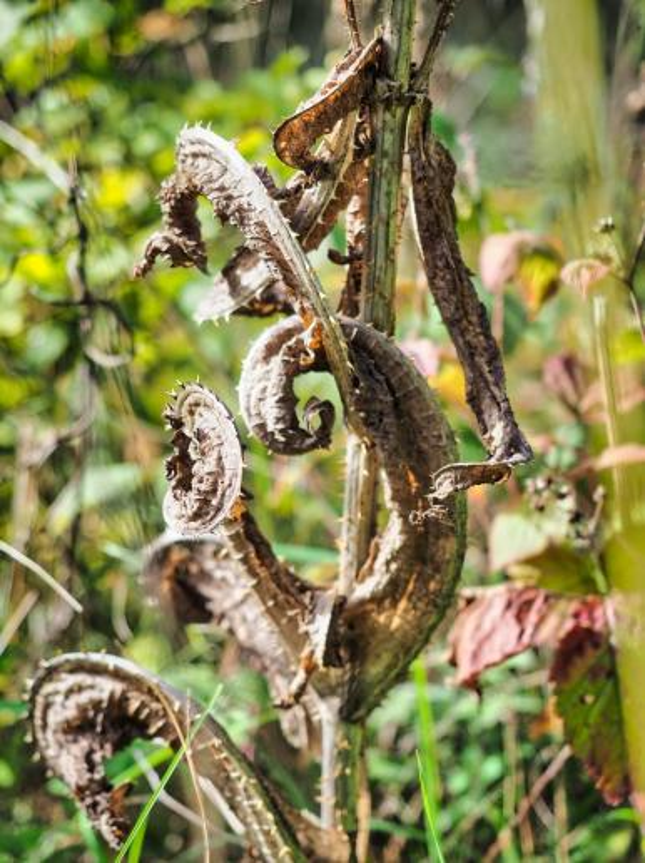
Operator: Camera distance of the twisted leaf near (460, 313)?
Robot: The camera is 0.379 meters from the twisted leaf near (460, 313).
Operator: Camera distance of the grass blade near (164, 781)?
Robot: The camera is 0.380 meters from the grass blade near (164, 781).
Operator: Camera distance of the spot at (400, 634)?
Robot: The camera is 0.400 meters from the spot at (400, 634).
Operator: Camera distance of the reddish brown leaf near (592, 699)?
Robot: The camera is 0.458 meters from the reddish brown leaf near (592, 699).
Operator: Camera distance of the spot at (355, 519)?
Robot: The camera is 0.406 meters from the spot at (355, 519).
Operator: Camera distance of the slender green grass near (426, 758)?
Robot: The camera is 0.481 meters from the slender green grass near (426, 758).
